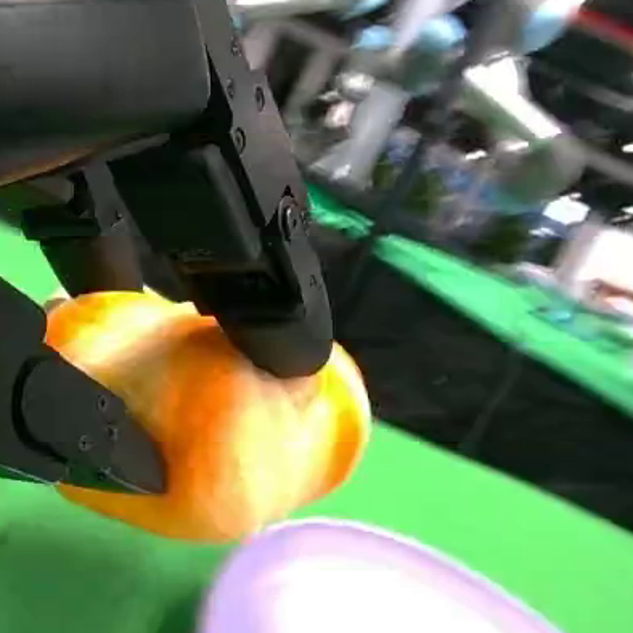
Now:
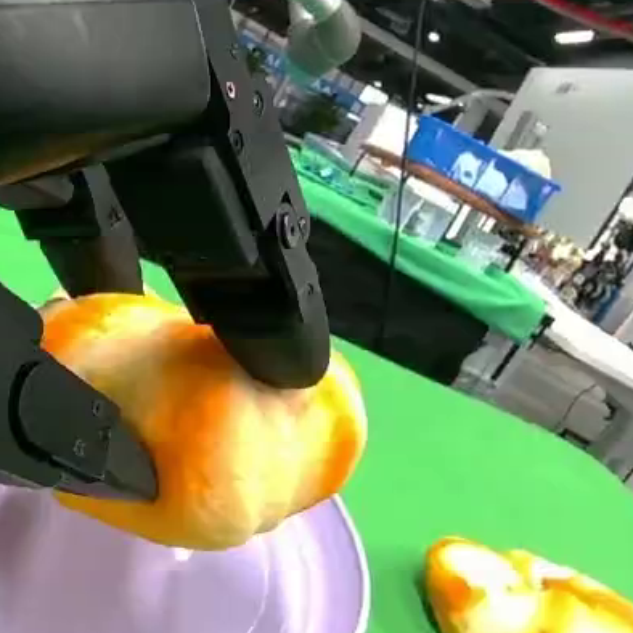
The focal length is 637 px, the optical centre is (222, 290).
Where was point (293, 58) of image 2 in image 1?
[505, 189]
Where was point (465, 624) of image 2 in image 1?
out of view
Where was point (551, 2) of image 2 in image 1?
out of view
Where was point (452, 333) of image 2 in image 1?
out of view
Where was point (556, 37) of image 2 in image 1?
out of view
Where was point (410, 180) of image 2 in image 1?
out of view
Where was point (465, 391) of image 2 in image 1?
out of view
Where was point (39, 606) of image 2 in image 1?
out of view
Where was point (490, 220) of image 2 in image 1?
out of view
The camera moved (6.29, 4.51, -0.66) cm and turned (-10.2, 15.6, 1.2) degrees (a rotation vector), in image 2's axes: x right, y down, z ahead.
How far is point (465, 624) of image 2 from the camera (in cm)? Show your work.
Same point in image 1: out of view, so can't triangulate
Depth ≈ 24.8 cm
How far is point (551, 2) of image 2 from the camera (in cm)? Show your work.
Same point in image 1: out of view, so can't triangulate
Depth ≈ 536.7 cm
